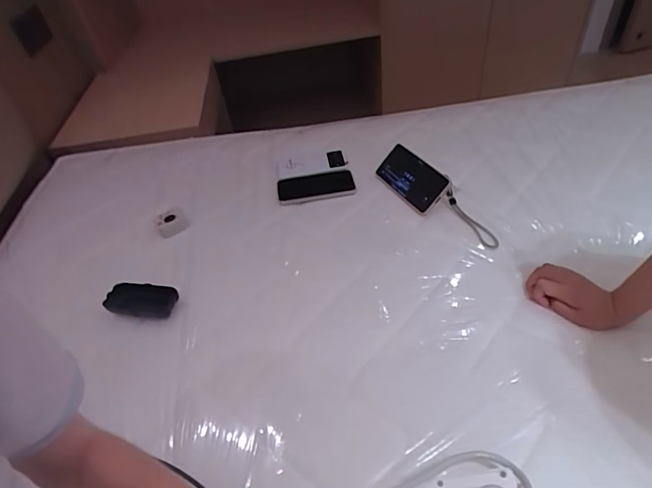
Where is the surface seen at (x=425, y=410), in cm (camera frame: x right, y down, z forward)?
(12.4, 20.6, 52.9)

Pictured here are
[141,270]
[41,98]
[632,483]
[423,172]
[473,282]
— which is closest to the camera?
[632,483]

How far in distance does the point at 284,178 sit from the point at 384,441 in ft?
1.992

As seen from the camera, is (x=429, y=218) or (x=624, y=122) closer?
(x=429, y=218)

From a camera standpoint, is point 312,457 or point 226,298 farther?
point 226,298

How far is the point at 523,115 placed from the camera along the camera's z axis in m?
1.017

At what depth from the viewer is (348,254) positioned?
746 mm

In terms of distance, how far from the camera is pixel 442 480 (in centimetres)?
44.0

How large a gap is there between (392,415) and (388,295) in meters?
0.186

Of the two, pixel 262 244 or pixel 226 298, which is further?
pixel 262 244

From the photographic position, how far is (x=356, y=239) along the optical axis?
2.522 ft

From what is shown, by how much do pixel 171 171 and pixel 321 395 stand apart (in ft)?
2.474

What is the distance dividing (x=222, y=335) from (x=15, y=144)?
0.876 m

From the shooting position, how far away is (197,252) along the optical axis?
0.780 m

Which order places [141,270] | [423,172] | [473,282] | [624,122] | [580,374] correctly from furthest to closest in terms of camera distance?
[624,122], [423,172], [141,270], [473,282], [580,374]

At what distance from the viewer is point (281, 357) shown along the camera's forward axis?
0.598 metres

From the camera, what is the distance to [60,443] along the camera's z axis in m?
0.336

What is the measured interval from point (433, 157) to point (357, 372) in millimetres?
543

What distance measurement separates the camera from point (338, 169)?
94.4 cm

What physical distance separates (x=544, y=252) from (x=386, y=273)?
0.258 m

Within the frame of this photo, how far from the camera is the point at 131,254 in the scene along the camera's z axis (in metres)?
0.763

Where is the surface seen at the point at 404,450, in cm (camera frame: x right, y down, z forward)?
(9.0, 23.9, 49.5)

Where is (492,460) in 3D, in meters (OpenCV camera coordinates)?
(0.175, 0.228, 0.449)
